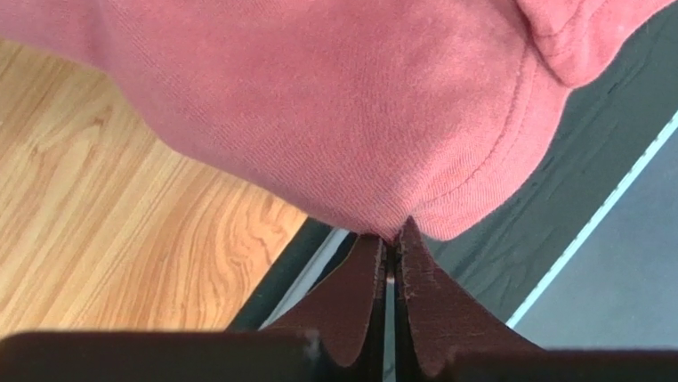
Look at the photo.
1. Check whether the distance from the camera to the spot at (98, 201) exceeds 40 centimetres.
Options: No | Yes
No
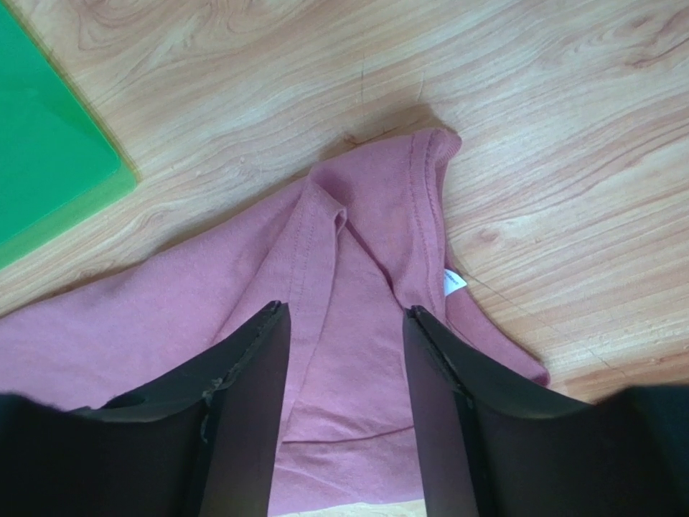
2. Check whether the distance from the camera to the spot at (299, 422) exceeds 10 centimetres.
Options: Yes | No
Yes
